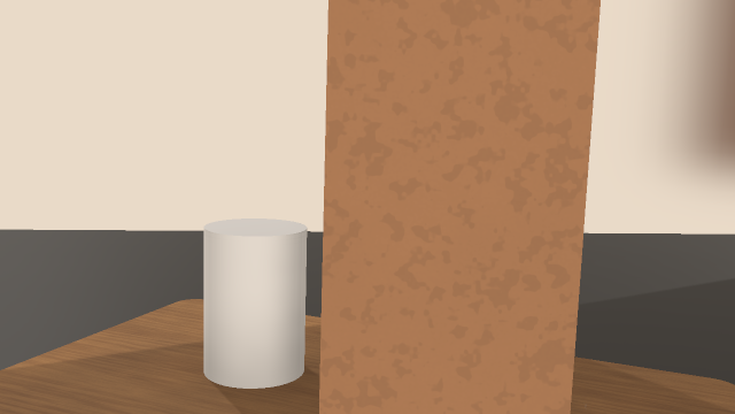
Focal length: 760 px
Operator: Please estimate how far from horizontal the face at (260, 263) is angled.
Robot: Approximately 90°.
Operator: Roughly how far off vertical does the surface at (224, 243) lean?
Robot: Approximately 0°.
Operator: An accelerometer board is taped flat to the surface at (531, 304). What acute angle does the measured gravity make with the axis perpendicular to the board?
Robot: Approximately 90°.
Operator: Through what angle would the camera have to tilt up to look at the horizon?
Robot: Approximately 8°.
